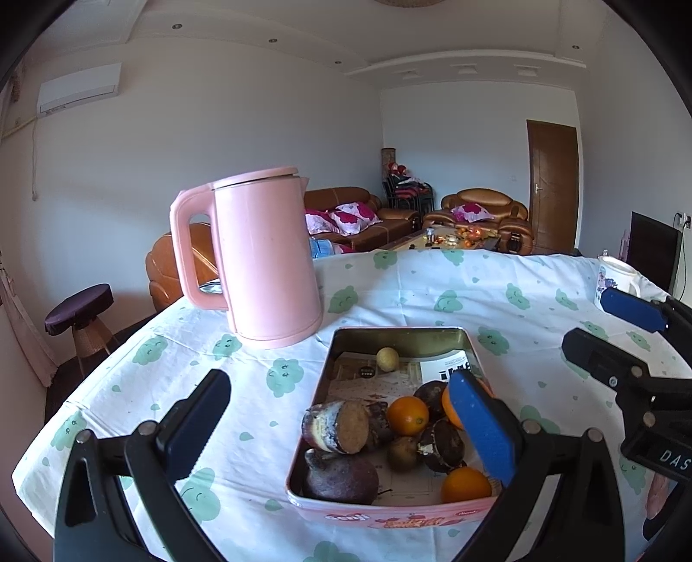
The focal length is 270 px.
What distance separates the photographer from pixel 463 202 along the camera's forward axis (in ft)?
11.36

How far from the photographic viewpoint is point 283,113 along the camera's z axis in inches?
99.86

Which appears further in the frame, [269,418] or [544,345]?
[544,345]

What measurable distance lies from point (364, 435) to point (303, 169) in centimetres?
331.8

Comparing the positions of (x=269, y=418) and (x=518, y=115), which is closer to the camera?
(x=269, y=418)

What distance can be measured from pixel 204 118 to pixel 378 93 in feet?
11.33

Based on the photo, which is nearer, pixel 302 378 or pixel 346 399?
pixel 346 399

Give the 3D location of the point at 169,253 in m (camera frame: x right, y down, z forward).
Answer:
(-0.971, -0.241, 1.287)

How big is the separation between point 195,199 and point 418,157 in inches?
181.07

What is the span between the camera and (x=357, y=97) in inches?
134.19

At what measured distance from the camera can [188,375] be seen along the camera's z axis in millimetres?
288

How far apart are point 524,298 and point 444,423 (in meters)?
0.36

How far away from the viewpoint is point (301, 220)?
333 millimetres

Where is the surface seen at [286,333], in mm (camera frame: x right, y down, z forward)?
(-69, 49, 344)

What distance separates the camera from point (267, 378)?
0.29 meters

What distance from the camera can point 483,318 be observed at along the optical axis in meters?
0.36

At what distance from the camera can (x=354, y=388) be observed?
0.26 metres
